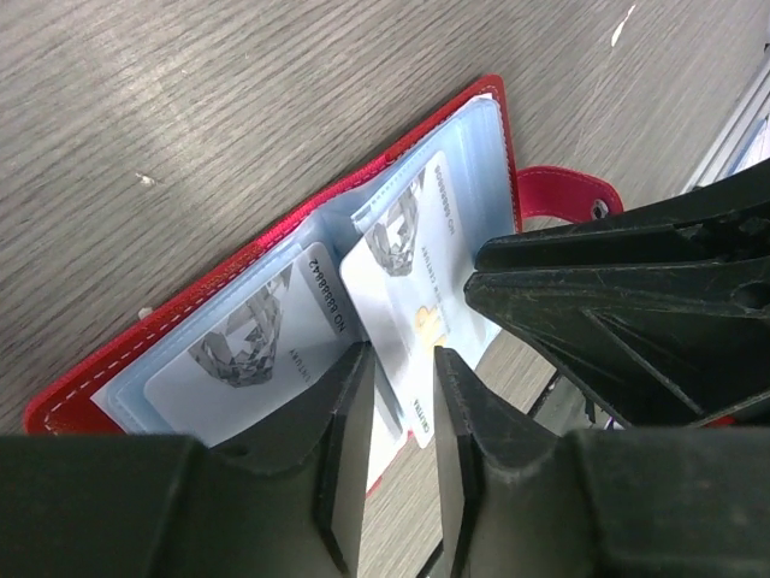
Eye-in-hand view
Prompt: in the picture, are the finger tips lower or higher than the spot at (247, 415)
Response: higher

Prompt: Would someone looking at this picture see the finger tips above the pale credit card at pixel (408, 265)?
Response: no

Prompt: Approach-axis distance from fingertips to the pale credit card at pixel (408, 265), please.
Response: 2.1 centimetres

